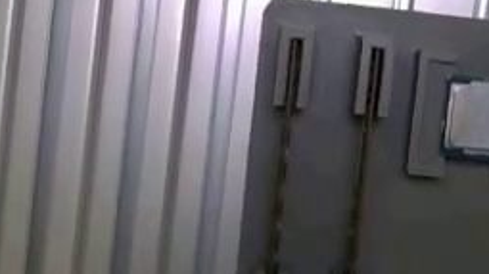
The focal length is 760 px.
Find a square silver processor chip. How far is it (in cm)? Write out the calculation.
Location: (484, 110)
Endpoints: (478, 160), (486, 82)
Apparent size = sqrt((486 - 478)^2 + (160 - 82)^2) = 78 px
Physical size: about 3.6 cm
Depth = focal length * physical size / apparent size = 760 * 3.6 / 78 = 35.1 cm
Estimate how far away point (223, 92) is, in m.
0.358
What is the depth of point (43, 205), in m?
0.358
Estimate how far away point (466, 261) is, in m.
0.360
